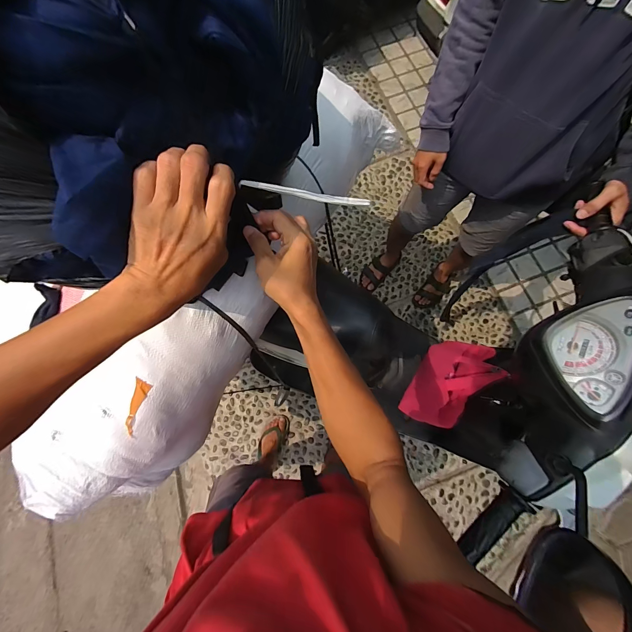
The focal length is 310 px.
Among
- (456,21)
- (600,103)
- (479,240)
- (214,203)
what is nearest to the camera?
(214,203)

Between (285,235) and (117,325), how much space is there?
187mm

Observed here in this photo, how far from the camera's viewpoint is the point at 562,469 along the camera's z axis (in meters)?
0.374

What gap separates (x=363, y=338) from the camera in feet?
2.564

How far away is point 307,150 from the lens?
0.607 m

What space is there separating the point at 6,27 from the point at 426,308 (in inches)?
61.20

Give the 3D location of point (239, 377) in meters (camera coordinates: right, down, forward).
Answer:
(-0.369, 0.296, 1.497)

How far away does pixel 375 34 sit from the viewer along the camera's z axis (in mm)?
2056

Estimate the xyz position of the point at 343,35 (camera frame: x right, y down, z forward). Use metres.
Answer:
(0.165, -1.693, 1.869)

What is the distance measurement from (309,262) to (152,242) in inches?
6.42

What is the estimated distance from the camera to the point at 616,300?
0.442 meters

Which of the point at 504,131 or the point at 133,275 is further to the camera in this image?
the point at 504,131

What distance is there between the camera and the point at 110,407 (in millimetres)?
496

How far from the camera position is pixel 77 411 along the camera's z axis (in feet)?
1.657

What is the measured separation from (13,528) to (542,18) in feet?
9.105

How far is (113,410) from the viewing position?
19.56 inches

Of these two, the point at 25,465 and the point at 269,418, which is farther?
the point at 269,418

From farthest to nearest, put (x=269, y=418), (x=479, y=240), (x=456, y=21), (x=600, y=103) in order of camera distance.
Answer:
(x=269, y=418), (x=479, y=240), (x=456, y=21), (x=600, y=103)

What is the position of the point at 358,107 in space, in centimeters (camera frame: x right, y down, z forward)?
(9.8, -47.8, 71.3)

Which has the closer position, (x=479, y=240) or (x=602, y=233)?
(x=602, y=233)

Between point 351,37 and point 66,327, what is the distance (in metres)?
2.410

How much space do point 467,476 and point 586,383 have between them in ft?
3.735

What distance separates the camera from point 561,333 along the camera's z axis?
0.450 m
